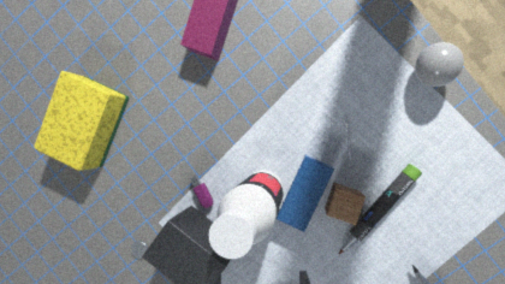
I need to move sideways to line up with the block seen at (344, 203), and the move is 7.4 centimeters right.
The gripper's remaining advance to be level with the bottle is 9.0 centimeters.
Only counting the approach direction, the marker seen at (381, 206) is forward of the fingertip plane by 17.7 centimeters.
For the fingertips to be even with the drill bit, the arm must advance 19.9 centimeters.
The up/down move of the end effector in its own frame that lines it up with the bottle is 0.4 centimeters up.
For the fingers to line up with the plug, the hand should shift 8.4 centimeters left.
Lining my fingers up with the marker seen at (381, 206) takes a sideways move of 11.7 centimeters right.
